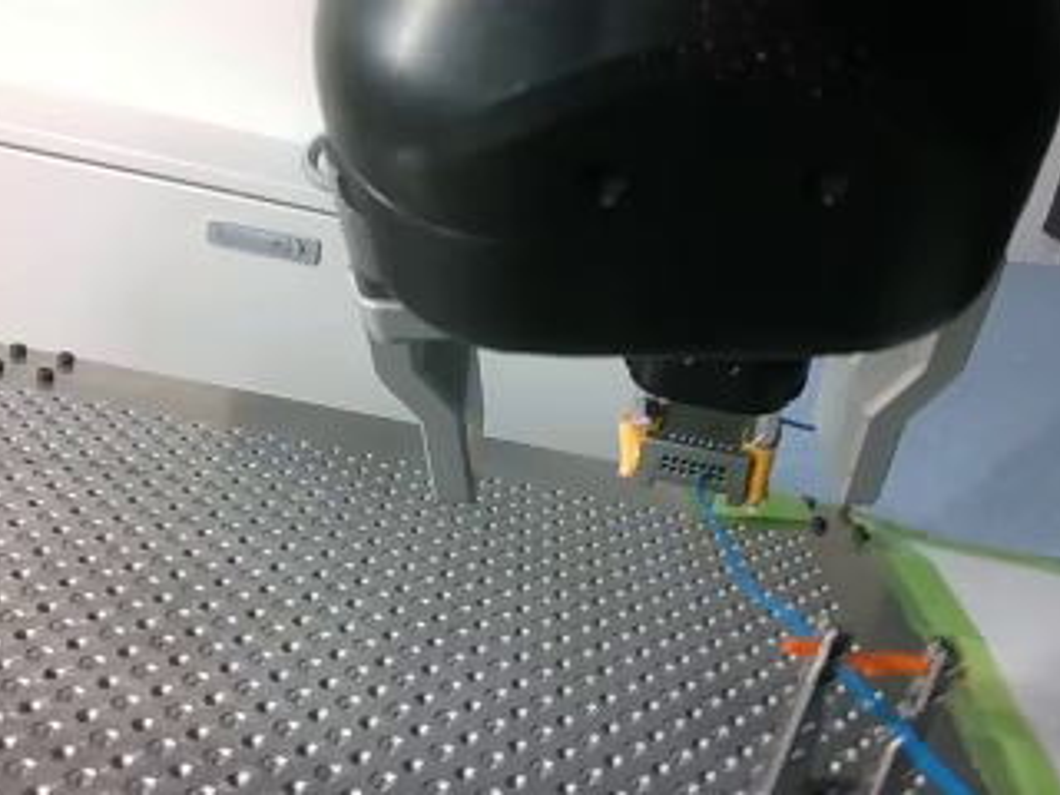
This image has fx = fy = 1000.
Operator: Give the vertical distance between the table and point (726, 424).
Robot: Approx. 0.137 m
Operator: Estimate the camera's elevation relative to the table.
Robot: Approx. 0.271 m
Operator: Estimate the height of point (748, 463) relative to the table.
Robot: Approx. 0.126 m
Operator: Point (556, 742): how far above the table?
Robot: Approx. 0.000 m
